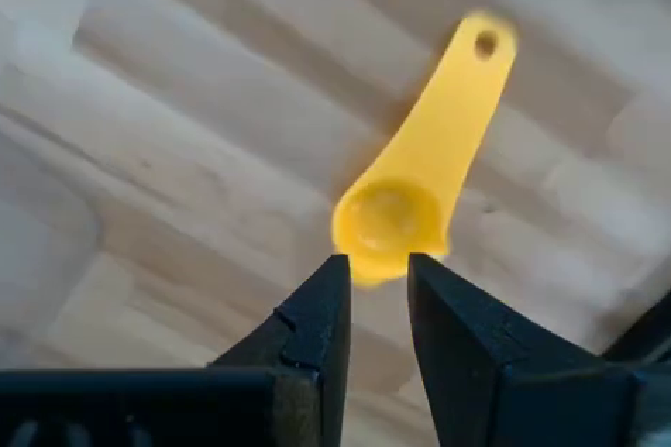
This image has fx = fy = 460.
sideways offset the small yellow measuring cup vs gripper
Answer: Right: 0.6 in.
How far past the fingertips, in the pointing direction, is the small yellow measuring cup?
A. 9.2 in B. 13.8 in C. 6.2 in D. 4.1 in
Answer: D. 4.1 in
